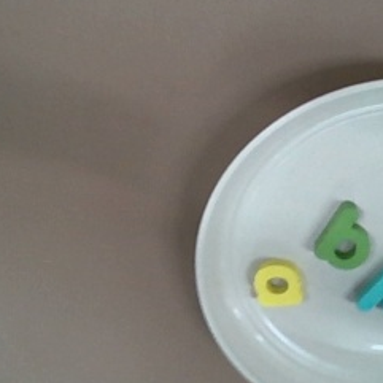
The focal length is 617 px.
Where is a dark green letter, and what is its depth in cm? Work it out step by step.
Pixel: (343, 236)
Edges: (327, 224), (368, 251)
Apparent size = sqrt((368 - 327)**2 + (251 - 224)**2) = 49 px
Real size ~ 2.6 cm
Depth = focal length * real size / apparent size = 617 * 2.6 / 49 = 32.7 cm
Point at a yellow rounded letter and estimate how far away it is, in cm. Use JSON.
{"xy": [275, 281], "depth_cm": 33.0}
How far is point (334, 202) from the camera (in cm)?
30.6
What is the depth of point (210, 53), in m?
0.29
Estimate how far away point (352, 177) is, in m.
0.30
